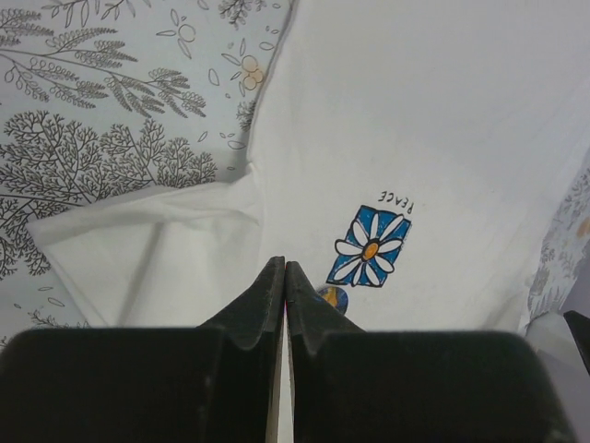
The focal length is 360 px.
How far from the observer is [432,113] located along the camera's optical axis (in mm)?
294

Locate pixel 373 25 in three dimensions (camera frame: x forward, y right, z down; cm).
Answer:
(23.5, 5.6, -13.1)

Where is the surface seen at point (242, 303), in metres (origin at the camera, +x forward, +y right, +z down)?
(0.097, -0.012, 0.021)

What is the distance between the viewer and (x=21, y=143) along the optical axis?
157 millimetres

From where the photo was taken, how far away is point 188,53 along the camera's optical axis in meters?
0.181

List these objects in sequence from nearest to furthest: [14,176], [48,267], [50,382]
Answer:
[50,382] < [14,176] < [48,267]

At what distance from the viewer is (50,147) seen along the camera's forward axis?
0.163m

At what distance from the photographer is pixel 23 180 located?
0.531 ft

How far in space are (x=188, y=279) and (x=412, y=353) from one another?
0.207 m

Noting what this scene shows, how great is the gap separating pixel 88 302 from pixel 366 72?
0.734ft

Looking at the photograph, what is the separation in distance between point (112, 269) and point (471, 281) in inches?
15.60

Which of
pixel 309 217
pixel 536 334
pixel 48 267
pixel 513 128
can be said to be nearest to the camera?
pixel 48 267

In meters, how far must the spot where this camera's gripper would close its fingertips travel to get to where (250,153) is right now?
0.095

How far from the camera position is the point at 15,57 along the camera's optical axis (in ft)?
0.481

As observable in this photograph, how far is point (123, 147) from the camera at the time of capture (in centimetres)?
18.0

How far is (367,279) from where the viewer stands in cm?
32.1

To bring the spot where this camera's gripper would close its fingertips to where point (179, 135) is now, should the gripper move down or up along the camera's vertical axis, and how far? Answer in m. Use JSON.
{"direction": "up", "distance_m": 0.066}

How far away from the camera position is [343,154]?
0.257 meters

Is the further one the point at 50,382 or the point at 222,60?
the point at 222,60

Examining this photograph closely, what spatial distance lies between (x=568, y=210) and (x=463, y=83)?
14.63 inches

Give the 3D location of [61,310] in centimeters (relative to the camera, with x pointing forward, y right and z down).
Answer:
(19.0, -12.1, 4.6)

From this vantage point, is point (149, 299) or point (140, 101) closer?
point (140, 101)

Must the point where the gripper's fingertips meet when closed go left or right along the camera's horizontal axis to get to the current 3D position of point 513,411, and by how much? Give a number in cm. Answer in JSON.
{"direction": "right", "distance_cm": 2.0}

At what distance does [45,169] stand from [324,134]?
0.162 metres

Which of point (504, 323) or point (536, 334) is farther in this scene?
point (536, 334)

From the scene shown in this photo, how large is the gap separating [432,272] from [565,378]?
558mm

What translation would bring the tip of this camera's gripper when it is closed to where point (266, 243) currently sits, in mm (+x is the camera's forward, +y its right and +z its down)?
(99, -13, -5)
